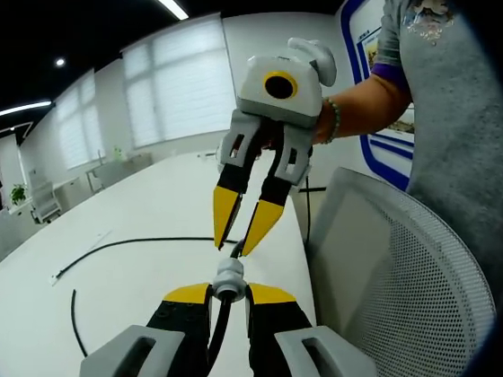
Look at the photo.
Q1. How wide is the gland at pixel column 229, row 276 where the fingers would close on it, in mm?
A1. 19 millimeters.

